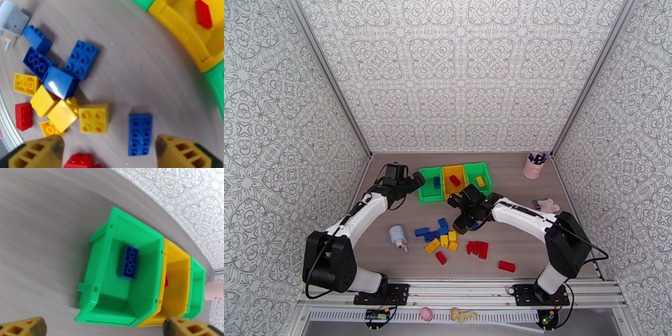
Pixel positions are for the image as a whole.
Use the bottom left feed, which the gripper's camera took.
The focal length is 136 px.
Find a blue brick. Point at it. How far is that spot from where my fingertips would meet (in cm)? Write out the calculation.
Where the fingertips would meet: pixel (104, 328), depth ≈ 9.0 cm
Blue brick: pixel (128, 262), depth ≈ 26.6 cm
Ahead = object depth − fingertip depth = 26.6 − 9.0 = 17.6 cm
Right of the fingertips ≈ 5.2 cm
Down from the fingertips ≈ -4.7 cm
Distance = √(ahead² + right² + down²) = √(17.6² + 5.2² + (-4.7)²) = 18.9 cm
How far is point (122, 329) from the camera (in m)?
0.260
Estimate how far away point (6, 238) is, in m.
0.185
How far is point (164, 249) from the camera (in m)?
0.235
